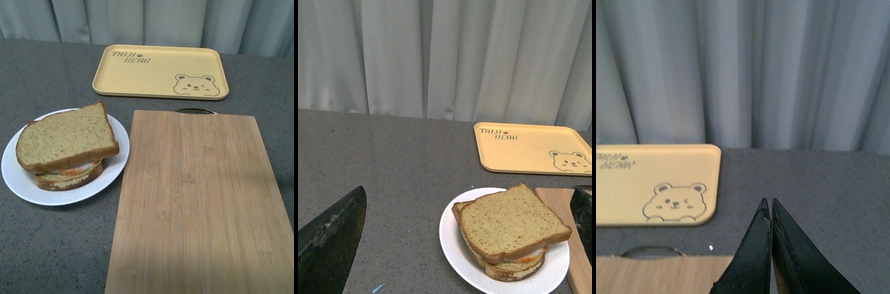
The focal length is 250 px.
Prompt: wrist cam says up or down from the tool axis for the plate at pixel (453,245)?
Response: down

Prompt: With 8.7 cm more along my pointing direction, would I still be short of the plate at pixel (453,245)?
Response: Yes

